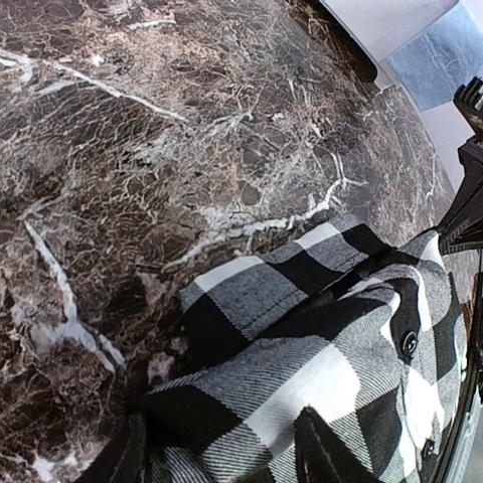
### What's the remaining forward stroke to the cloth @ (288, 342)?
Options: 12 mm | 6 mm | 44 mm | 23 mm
23 mm

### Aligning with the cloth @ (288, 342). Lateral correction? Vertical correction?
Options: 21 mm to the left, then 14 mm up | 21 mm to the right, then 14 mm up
21 mm to the right, then 14 mm up

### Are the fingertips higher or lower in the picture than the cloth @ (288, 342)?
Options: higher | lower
lower

